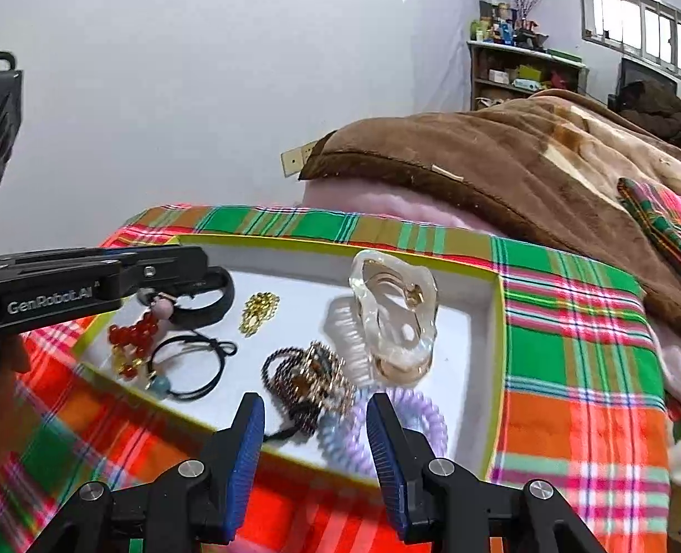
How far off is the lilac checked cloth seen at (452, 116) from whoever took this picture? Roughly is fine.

I can't spot any lilac checked cloth.

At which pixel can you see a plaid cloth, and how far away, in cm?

(582, 378), 18 centimeters

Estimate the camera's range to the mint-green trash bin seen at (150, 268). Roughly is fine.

No mint-green trash bin in view, so I can't say.

